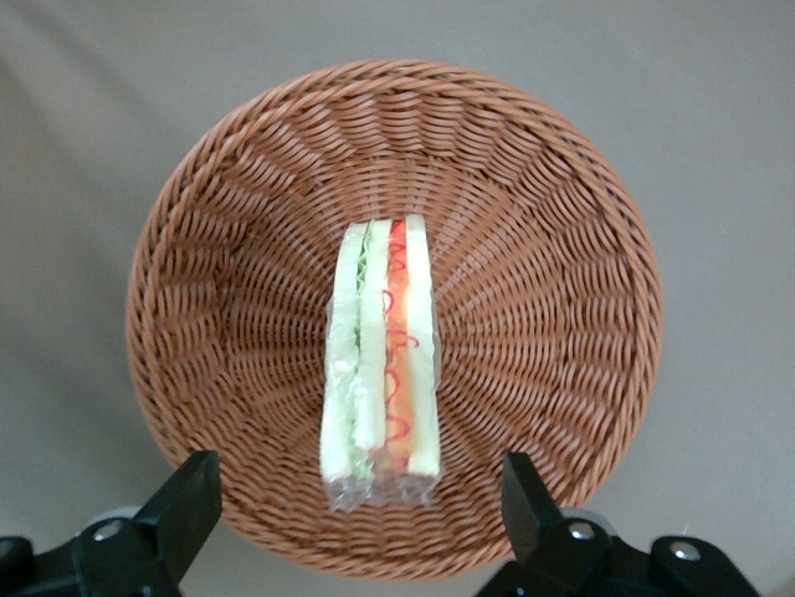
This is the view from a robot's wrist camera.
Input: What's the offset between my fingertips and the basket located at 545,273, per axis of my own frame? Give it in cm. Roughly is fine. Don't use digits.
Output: ten centimetres right / five centimetres up / fourteen centimetres forward
